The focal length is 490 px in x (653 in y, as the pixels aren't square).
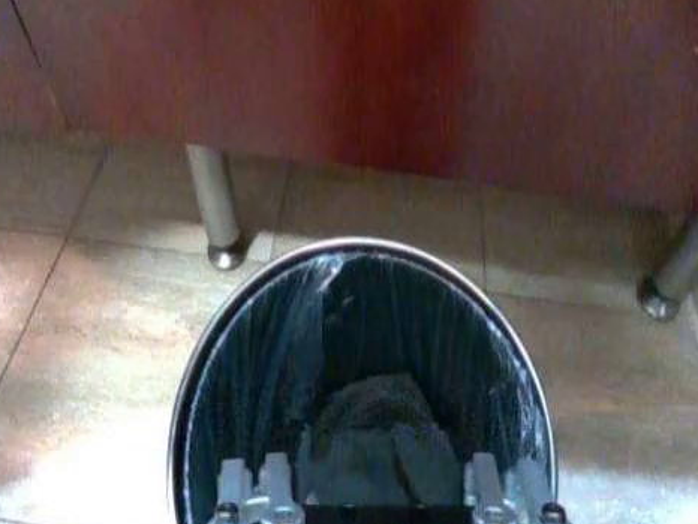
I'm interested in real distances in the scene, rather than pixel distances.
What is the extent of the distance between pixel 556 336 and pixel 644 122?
0.274 m

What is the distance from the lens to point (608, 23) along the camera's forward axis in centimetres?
40.9

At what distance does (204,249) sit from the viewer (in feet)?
2.395

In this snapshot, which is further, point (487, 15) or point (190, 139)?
point (190, 139)

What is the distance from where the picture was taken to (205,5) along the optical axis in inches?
17.24

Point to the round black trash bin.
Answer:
(240, 358)

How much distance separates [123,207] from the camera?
0.763 metres

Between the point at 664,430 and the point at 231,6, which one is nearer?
the point at 231,6

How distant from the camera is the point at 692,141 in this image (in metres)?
0.466

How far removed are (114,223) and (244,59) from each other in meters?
0.395

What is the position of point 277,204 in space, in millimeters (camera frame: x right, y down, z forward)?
(-112, -67, 770)

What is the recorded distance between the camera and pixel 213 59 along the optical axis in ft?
1.543

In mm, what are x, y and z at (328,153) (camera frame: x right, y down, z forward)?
(-22, -86, 525)

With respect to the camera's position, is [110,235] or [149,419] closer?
[149,419]

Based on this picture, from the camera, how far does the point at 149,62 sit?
479 mm

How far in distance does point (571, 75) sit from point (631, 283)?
0.377m

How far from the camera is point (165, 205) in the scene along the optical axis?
0.767 m

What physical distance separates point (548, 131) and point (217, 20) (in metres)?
0.319
